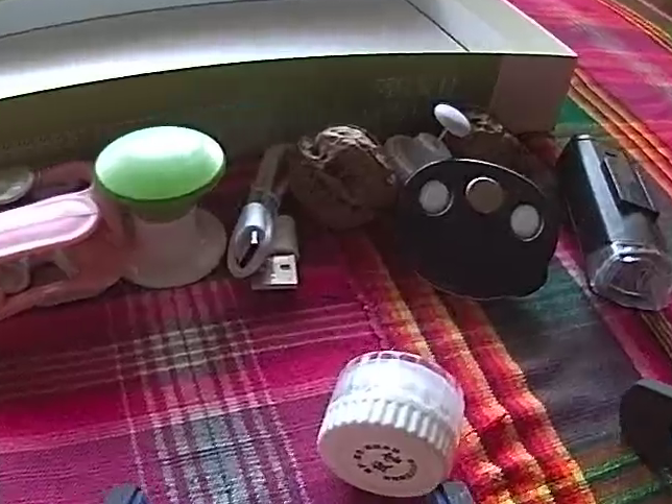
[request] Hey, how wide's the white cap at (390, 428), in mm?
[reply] 25 mm.
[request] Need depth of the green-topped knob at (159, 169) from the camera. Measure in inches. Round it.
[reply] 6 in.
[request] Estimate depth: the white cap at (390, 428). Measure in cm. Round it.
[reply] 11 cm.
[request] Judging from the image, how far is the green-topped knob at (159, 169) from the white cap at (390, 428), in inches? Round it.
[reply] 3 in.
